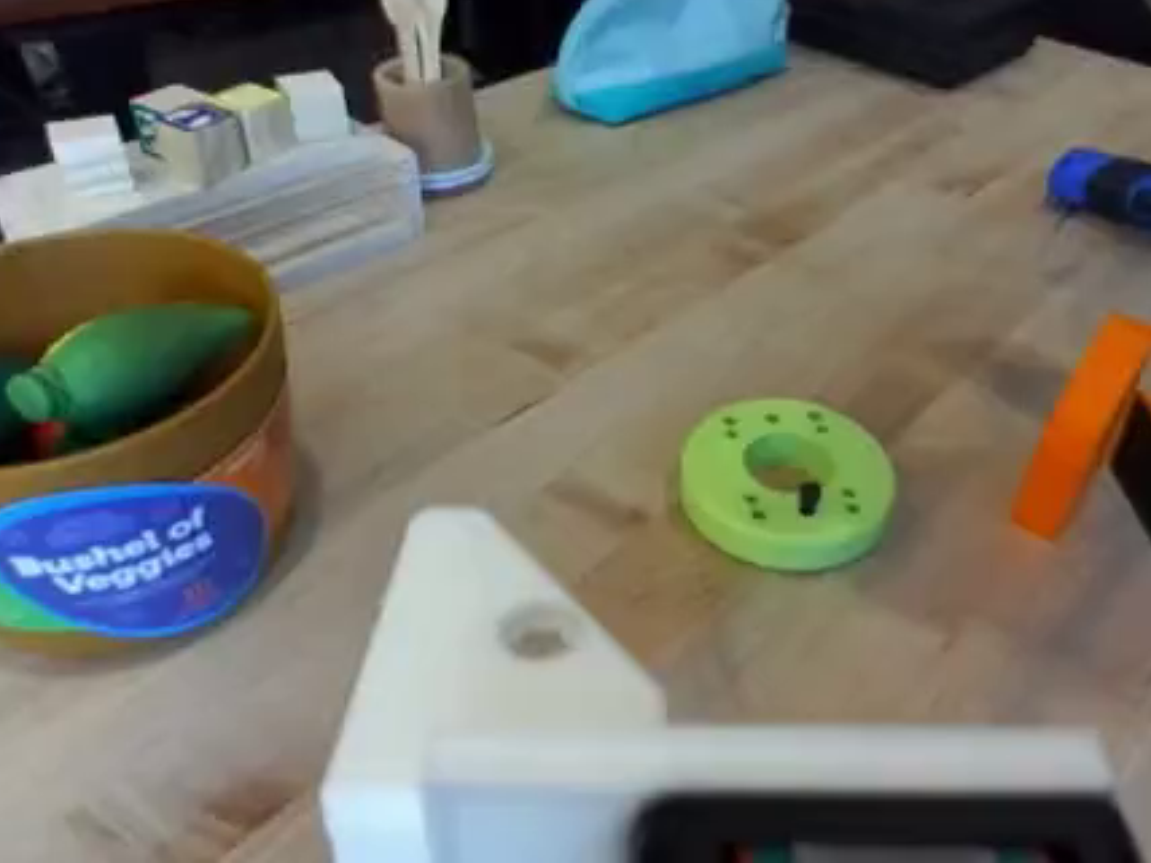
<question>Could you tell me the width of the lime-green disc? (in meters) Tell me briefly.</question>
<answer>Around 0.087 meters across.</answer>
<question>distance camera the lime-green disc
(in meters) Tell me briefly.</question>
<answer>Somewhere near 0.424 meters.</answer>
